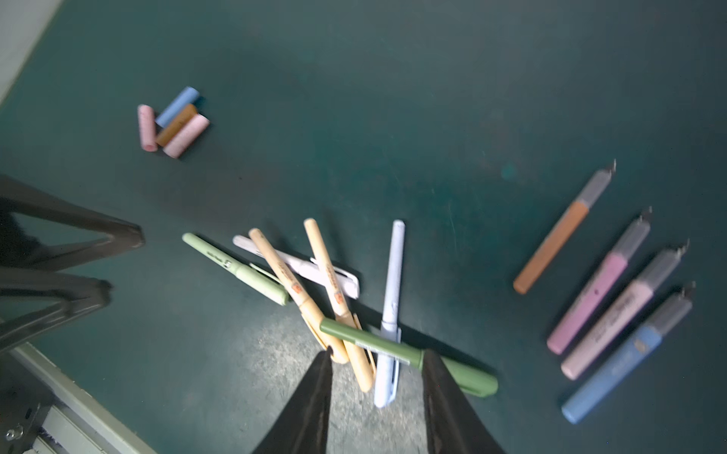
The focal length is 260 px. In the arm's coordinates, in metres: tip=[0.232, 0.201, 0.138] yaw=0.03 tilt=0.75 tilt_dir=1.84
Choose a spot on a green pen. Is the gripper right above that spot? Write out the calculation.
Green pen: pixel (248, 273)
Where the gripper would land: (406, 322)
Gap right in the image ≈ -0.148 m
Gap up in the image ≈ 0.039 m
Image right, in the arm's axes = (cos(yaw), sin(yaw)) = (cos(0.03), sin(0.03)) = (1.000, 0.030)
Image up, in the arm's axes = (-sin(yaw), cos(yaw)) = (-0.030, 1.000)
Move = gap right * image right + gap up * image up = -0.148 * (1.000, 0.030) + 0.039 * (-0.030, 1.000) = (-0.149, 0.035) m
New position = tip + move = (0.232, 0.201) + (-0.149, 0.035) = (0.083, 0.236) m
Length of the move = sqrt((-0.149)^2 + 0.035^2) = 0.153 m
Lined up (within 0.02 m)? 0.153 >= 0.02, so no
